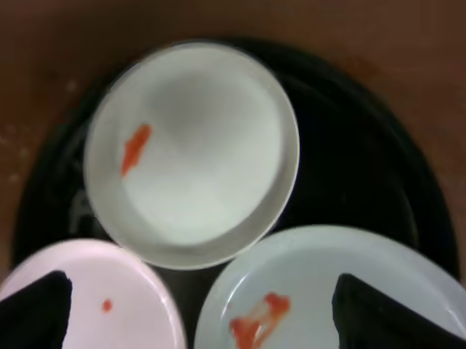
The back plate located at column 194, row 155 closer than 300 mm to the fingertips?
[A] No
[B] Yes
B
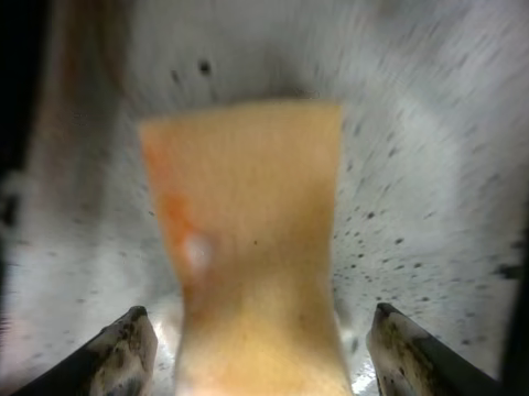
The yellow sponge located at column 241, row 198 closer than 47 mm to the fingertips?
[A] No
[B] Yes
B
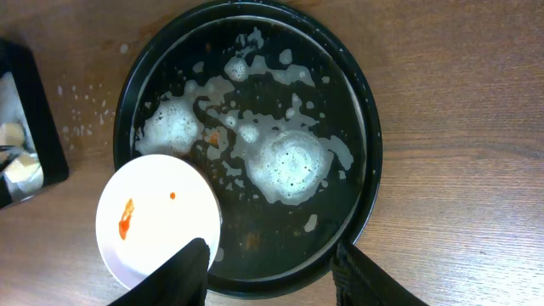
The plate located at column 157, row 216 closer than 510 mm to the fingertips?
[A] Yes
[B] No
A
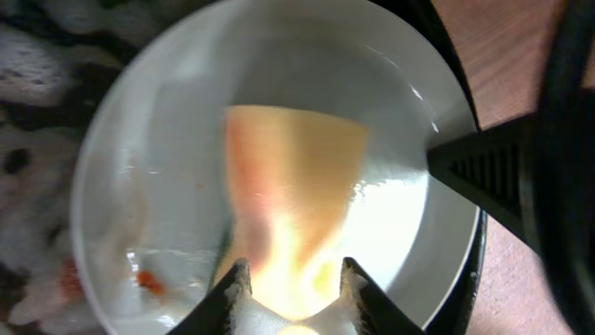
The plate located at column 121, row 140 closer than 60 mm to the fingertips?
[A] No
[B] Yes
A
